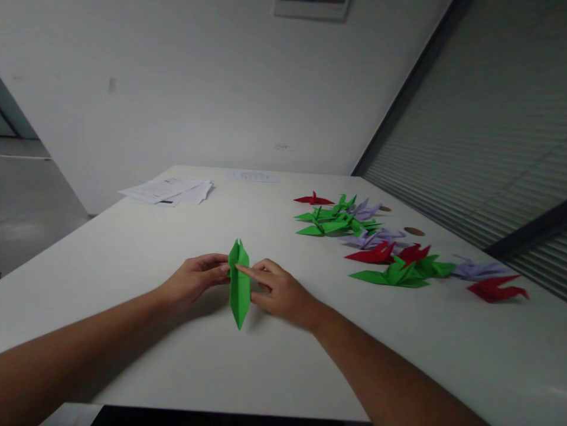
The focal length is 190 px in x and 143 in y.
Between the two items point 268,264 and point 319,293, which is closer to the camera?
point 268,264

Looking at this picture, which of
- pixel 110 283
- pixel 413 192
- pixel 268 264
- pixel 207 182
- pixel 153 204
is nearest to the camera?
pixel 268 264

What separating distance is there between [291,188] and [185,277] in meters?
0.712

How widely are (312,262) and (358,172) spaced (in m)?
1.016

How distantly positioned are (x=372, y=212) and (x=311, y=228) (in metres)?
0.283

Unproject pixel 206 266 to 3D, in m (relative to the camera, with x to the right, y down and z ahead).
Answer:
(-0.137, 0.127, 0.313)

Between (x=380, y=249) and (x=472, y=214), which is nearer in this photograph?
(x=380, y=249)

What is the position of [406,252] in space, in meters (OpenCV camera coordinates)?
(0.300, 0.131, 0.559)

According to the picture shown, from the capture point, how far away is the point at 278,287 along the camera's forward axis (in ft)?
0.972

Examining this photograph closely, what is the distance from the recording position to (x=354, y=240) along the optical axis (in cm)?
58.6

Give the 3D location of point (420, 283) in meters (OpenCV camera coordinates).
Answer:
(0.299, 0.212, 0.508)

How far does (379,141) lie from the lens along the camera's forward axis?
1166mm

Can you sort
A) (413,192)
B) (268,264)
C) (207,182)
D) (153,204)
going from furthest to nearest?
(413,192) > (207,182) > (153,204) > (268,264)

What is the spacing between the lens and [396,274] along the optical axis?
47.2 centimetres

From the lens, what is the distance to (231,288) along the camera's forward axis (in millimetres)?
300

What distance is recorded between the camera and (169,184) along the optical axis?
0.732 m

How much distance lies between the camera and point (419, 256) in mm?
540

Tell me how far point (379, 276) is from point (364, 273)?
0.031 m

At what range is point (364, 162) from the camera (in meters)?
1.259

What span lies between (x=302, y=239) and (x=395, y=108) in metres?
1.078

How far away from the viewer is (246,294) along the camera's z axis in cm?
30.3

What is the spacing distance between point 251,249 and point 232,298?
0.703ft

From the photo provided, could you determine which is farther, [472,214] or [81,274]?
[472,214]
